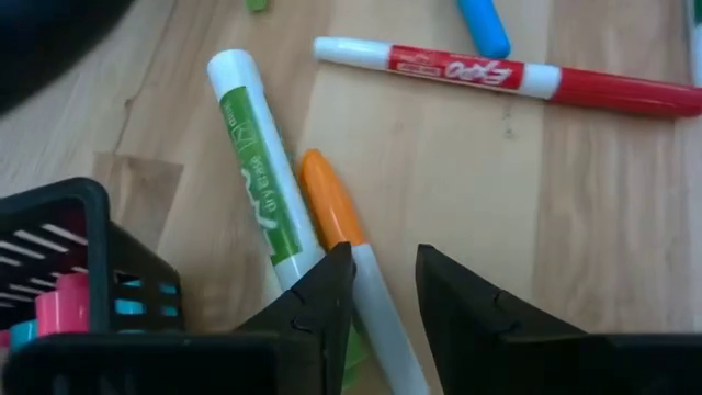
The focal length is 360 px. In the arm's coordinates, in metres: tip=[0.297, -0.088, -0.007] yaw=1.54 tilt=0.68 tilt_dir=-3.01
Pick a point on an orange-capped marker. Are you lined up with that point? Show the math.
Orange-capped marker: at (329, 207)
Spot straight below the gripper: (386, 265)
Offset right in the picture ≈ -0.018 m
Offset up in the picture ≈ 0.017 m
Picture right, in the arm's axes = (cos(yaw), sin(yaw)) = (cos(1.54), sin(1.54)) = (0.031, 1.000)
Picture up, in the arm's axes = (-sin(yaw), cos(yaw)) = (-1.000, 0.031)
Move = offset right × picture right + offset up × picture up = -0.018 × (0.031, 1.000) + 0.017 × (-1.000, 0.031) = (-0.018, -0.017) m
Target = tip + move = (0.297, -0.088) + (-0.018, -0.017) = (0.279, -0.105) m
Length of the move = √((-0.018)² + (-0.017)²) = 0.025 m
Lined up (within 0.02 m)? 0.025 ≥ 0.02, so no
